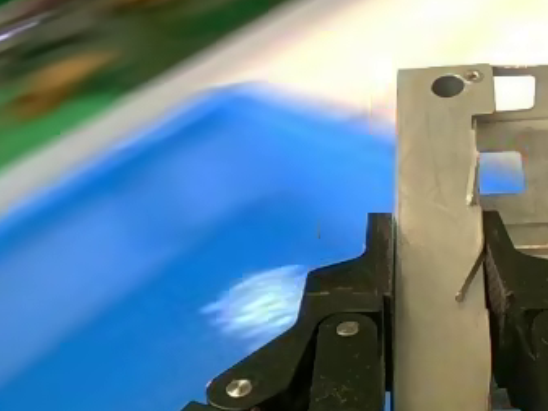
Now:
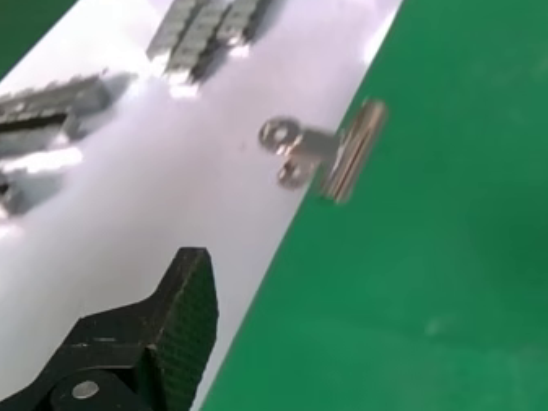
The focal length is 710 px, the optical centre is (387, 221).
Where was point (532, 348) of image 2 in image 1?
out of view
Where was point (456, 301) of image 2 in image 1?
out of view
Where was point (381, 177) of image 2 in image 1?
out of view
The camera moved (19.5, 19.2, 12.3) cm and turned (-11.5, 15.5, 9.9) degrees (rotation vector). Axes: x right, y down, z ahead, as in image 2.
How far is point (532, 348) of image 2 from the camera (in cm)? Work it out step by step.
Match in image 1: out of view, so can't triangulate
Depth: about 29.6 cm
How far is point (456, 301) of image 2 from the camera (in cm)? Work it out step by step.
Match in image 1: out of view, so can't triangulate
Depth: about 31.8 cm
